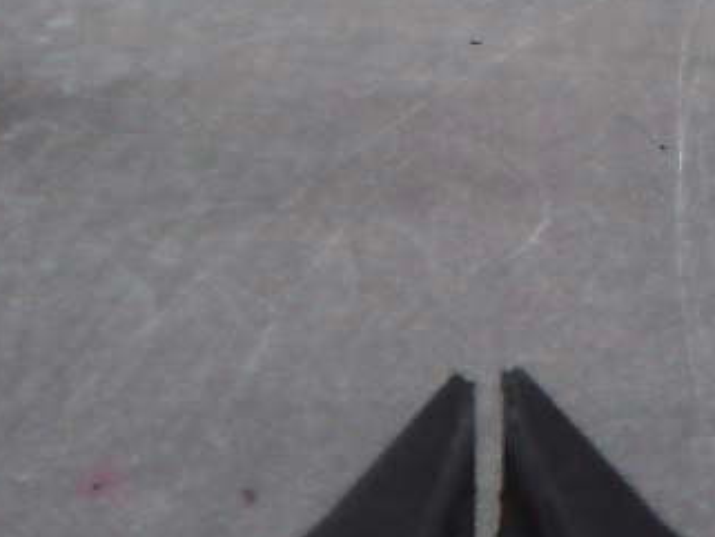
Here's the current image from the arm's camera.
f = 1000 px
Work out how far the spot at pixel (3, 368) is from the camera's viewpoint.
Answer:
29.5 cm.
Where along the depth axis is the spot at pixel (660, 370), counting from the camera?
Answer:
28.1 cm.
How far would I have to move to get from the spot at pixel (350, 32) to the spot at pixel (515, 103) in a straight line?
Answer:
9.4 cm.
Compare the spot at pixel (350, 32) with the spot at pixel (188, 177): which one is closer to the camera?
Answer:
The spot at pixel (188, 177).
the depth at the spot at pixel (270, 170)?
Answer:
36.6 cm.
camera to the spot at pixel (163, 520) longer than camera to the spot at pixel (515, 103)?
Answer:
No.
